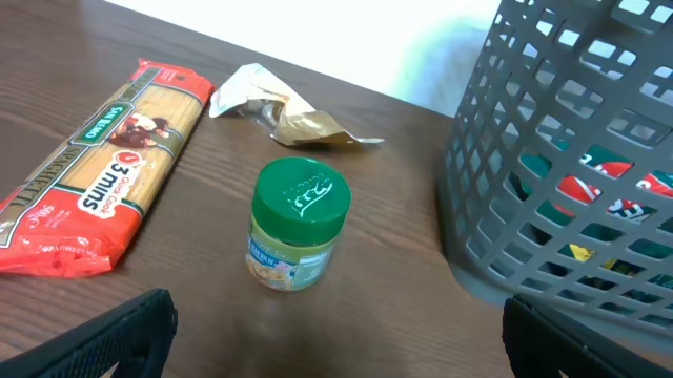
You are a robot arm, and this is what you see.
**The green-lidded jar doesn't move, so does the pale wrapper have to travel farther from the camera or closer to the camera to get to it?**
closer

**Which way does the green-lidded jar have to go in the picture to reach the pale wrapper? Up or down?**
up

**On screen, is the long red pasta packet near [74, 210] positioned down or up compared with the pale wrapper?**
down

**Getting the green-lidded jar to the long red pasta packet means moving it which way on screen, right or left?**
left

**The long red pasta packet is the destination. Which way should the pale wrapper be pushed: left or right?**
left

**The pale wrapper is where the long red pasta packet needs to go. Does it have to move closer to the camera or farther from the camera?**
farther

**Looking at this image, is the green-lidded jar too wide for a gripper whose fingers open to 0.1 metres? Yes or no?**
no

